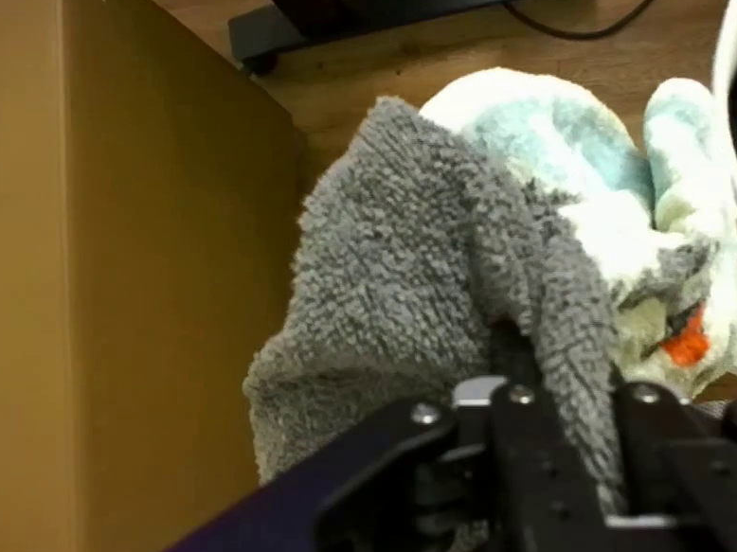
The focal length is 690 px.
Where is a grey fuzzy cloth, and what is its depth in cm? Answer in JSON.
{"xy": [442, 255], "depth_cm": 15.5}
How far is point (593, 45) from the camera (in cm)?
122.5
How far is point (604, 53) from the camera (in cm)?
122.2
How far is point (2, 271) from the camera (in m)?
0.636
